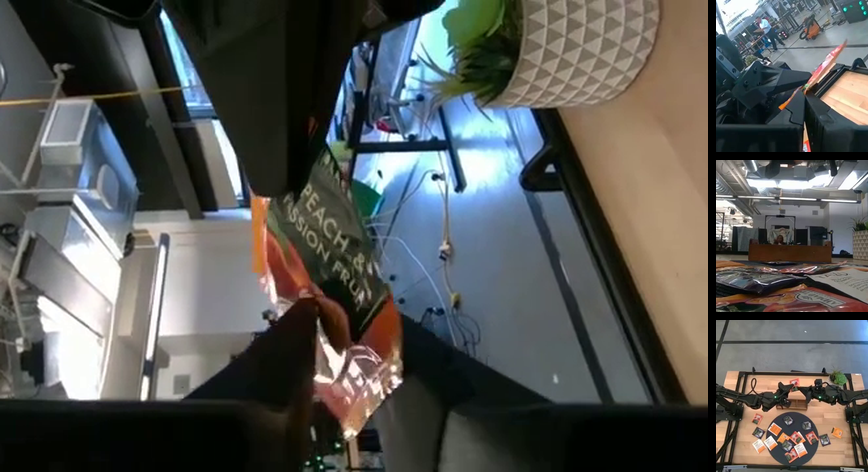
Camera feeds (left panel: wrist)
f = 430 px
### Exercise: find the lateral displacement from the fingertips to the sachet seen at (331, 284). Give it in centimeters. Use a full sentence.
Relative to the jaws, the side-to-side position of the sachet seen at (331, 284) is 0.3 centimeters to the left.

